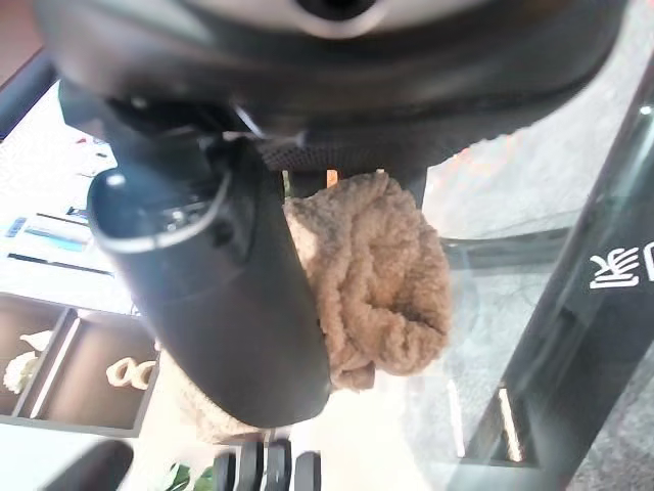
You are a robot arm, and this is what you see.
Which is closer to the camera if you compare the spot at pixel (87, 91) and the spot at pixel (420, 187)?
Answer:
the spot at pixel (87, 91)
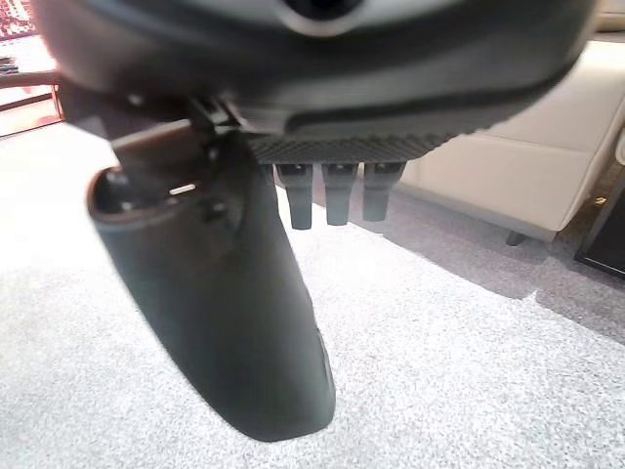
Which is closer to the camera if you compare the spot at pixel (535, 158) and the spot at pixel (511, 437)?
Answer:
the spot at pixel (511, 437)
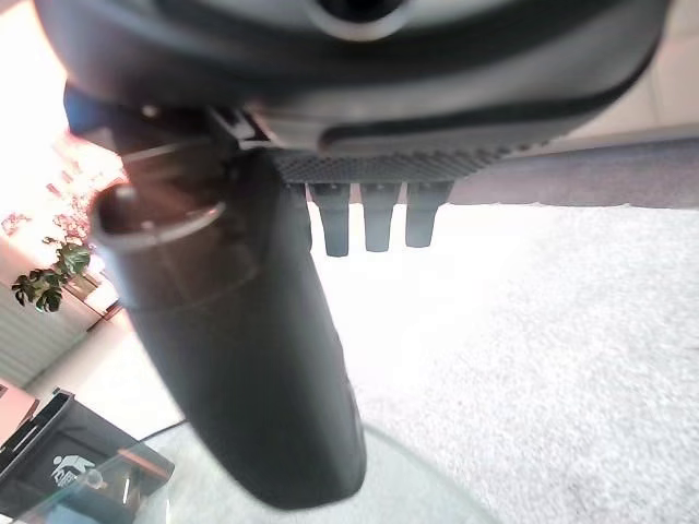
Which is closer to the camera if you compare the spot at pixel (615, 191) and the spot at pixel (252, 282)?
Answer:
the spot at pixel (252, 282)
